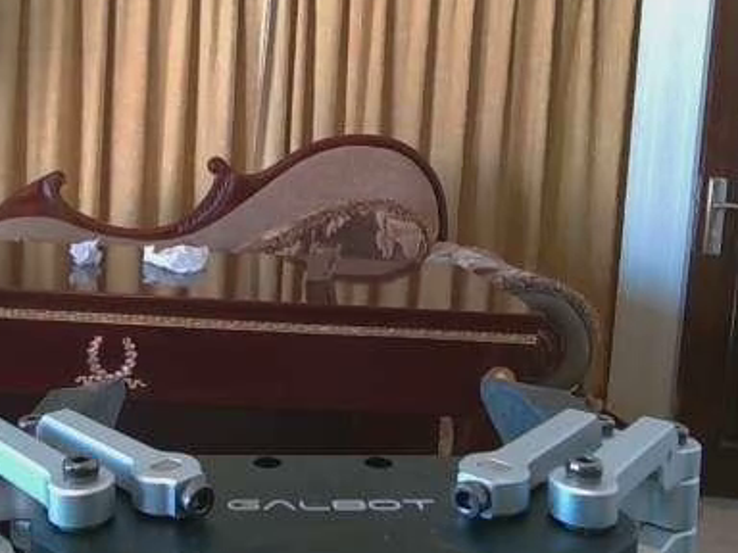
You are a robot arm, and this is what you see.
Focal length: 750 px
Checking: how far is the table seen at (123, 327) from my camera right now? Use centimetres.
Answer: It's roughly 100 centimetres from the lens.
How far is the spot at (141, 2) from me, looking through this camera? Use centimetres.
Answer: 290 centimetres or so.
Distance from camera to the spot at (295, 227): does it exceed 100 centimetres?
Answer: Yes.
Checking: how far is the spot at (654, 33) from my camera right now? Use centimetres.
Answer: Maybe 277 centimetres.
